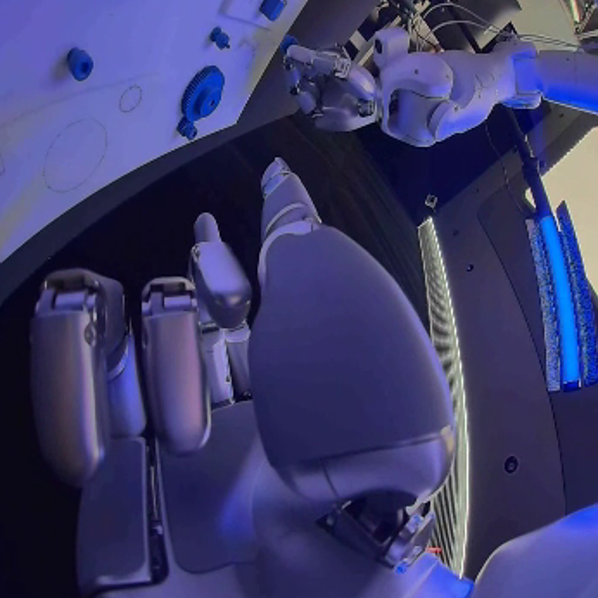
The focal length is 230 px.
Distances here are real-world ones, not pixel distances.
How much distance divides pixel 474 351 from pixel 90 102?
6.351 feet

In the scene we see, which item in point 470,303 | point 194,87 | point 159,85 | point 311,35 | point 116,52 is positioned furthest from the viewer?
point 470,303

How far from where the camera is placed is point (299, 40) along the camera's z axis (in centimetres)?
31.1

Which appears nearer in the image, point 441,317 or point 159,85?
point 159,85

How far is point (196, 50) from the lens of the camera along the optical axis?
158 millimetres

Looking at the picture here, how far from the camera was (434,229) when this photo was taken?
2444 millimetres

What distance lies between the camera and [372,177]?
217.5 cm

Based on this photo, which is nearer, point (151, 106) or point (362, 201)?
point (151, 106)

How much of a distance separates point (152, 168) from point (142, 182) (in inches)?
0.84

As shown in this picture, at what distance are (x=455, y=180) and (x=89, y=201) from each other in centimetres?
320.0

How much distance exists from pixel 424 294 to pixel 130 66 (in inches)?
90.23

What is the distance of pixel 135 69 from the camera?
4.46 inches

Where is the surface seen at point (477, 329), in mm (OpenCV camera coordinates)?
(1312, 212, 1448)

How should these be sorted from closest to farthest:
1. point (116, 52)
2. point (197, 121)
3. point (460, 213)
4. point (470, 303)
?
point (116, 52) → point (197, 121) → point (470, 303) → point (460, 213)

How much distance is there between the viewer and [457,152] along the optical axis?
220.4 centimetres

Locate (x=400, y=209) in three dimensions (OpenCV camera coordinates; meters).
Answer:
(1.161, -0.777, 2.435)

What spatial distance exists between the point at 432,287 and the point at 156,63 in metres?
2.336

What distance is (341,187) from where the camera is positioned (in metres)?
1.525

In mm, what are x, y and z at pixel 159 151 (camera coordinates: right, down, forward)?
(-173, -146, 232)

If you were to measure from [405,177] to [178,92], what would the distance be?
2753mm

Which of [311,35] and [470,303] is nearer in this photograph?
[311,35]

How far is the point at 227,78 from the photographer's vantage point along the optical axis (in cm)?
23.9

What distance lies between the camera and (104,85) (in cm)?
10.1
